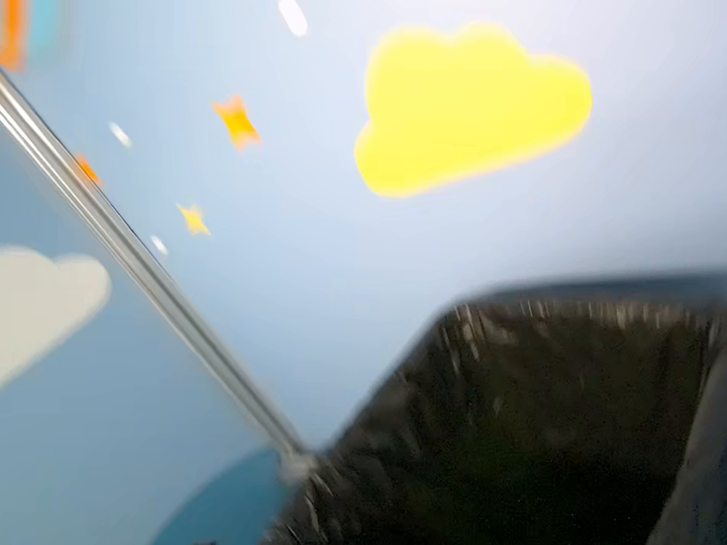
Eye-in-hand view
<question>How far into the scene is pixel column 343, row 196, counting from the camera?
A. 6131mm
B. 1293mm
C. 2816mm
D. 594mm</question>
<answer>D.</answer>
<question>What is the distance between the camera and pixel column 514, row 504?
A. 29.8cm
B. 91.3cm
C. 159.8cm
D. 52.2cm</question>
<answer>D.</answer>
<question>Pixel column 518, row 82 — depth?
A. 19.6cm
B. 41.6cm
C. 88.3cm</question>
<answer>B.</answer>
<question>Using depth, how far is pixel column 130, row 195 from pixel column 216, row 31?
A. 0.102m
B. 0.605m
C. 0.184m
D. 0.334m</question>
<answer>D.</answer>
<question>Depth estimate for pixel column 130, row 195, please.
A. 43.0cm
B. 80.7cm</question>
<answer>B.</answer>
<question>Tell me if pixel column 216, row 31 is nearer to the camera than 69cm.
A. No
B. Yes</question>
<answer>B.</answer>
